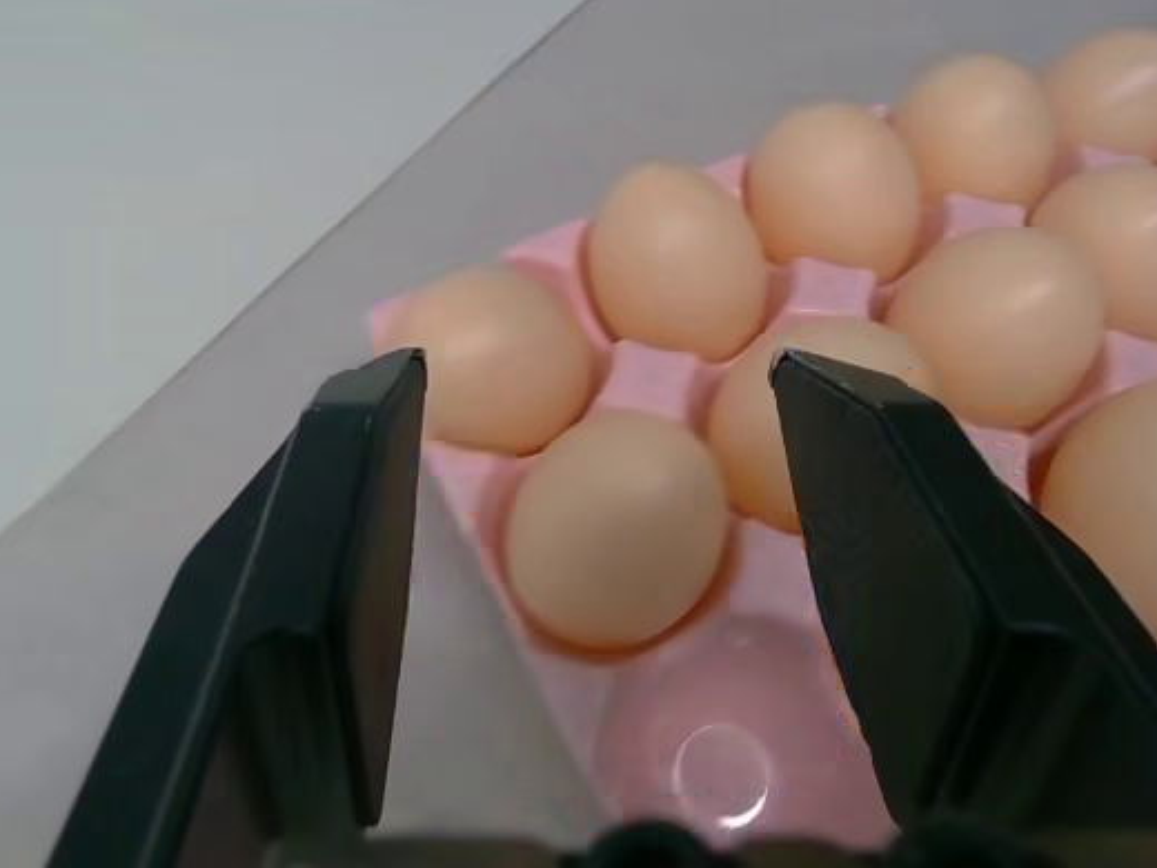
point-to-point distance the egg carton located at (717, 728)–the corner egg located at (617, 521): 40mm
viewer distance to the corner egg located at (617, 521): 144mm
the corner egg located at (617, 521) span across: 42mm
the egg carton depth (from camera): 147mm
